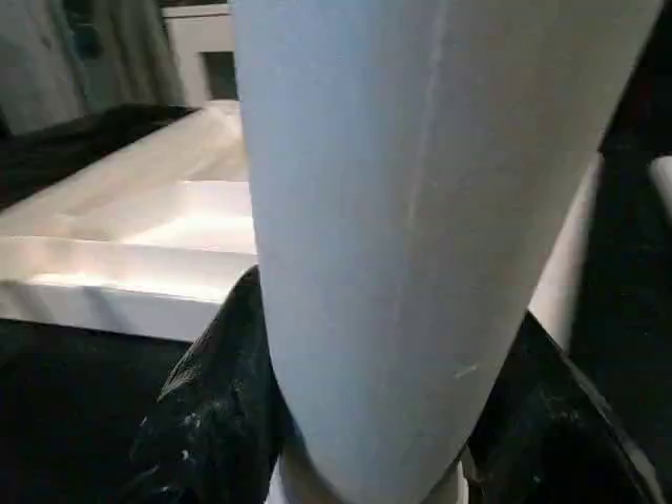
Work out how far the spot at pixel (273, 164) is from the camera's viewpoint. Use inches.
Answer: 2.0
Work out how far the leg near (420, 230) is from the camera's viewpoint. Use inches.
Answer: 1.9
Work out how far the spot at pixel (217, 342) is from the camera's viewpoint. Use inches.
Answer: 2.9
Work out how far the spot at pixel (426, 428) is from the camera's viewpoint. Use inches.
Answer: 2.7
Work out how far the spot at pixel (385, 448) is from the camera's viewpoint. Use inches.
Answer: 2.8
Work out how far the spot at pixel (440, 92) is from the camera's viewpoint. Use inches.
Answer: 1.6
